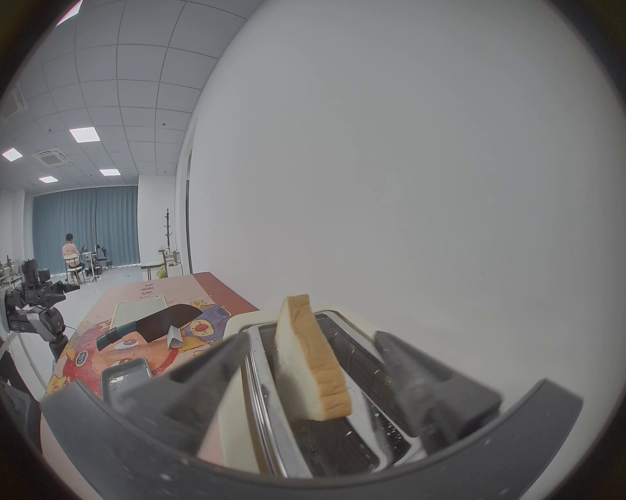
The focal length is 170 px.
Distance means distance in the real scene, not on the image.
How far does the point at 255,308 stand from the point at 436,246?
50.6 centimetres

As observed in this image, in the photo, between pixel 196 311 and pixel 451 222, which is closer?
pixel 451 222

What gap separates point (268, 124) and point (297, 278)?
0.412 meters

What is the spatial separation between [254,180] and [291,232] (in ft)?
0.746

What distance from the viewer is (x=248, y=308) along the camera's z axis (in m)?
0.503

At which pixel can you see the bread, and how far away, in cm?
(307, 364), 6.7 cm

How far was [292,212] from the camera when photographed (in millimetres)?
343

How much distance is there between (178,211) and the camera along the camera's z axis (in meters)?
2.562

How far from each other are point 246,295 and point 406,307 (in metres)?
0.511

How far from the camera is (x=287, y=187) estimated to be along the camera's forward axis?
13.77 inches

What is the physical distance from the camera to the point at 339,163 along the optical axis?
25.4cm

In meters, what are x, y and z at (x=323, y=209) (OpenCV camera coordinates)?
(0.019, -0.069, 0.287)

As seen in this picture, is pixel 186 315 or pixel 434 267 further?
pixel 186 315

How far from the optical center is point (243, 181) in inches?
19.91

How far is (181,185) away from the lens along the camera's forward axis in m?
2.439

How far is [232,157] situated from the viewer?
0.572 metres

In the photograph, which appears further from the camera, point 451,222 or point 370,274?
point 370,274

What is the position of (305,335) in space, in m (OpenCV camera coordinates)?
(-0.003, 0.042, 0.078)
